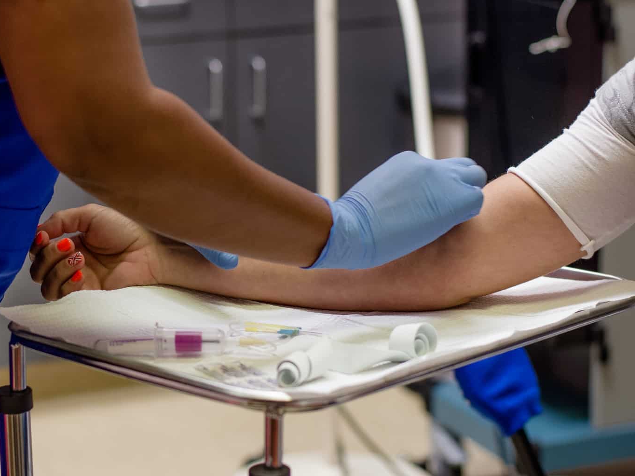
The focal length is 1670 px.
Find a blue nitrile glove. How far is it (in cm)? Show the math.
Pixel: (400, 209)
Edge pixels: (309, 267), (482, 168)
Apparent size = √((482 - 309)² + (267 - 168)²) = 199 px
Real size ≈ 15.9 cm
Depth = focal length · real size / apparent size = 1670 · 15.9 / 199 = 133.4 cm
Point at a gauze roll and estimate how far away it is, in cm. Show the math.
Pixel: (354, 354)
Edge pixels: (276, 372), (436, 337)
Apparent size = √((436 - 276)² + (372 - 337)²) = 164 px
Real size ≈ 12.0 cm
Depth = focal length · real size / apparent size = 1670 · 12.0 / 164 = 122.2 cm
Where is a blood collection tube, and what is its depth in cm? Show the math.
Pixel: (168, 343)
Edge pixels: (94, 347), (227, 339)
Apparent size = √((227 - 94)² + (347 - 339)²) = 133 px
Real size ≈ 10.1 cm
Depth = focal length · real size / apparent size = 1670 · 10.1 / 133 = 126.8 cm
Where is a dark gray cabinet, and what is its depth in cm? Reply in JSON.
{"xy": [275, 62], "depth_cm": 280.9}
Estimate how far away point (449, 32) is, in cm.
290.4
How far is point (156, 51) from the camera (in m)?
2.714
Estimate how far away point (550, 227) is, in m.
1.451
